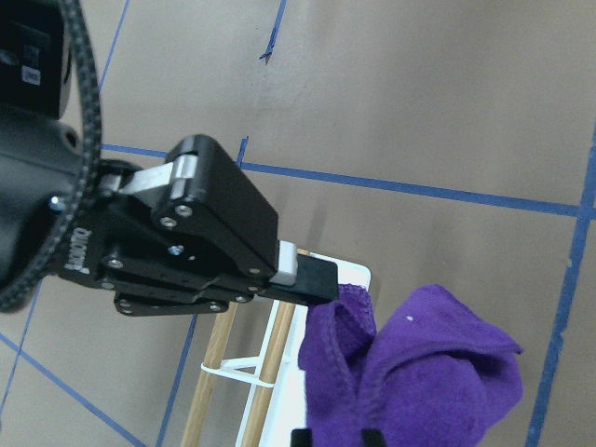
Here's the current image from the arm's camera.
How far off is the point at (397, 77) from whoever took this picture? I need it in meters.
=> 0.487
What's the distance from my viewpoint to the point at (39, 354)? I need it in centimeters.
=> 76.7
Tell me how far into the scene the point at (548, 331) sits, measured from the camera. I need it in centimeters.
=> 36.1
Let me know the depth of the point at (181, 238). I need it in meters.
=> 0.174
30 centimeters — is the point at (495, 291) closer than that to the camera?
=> no
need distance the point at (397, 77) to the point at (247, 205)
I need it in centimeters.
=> 37.9
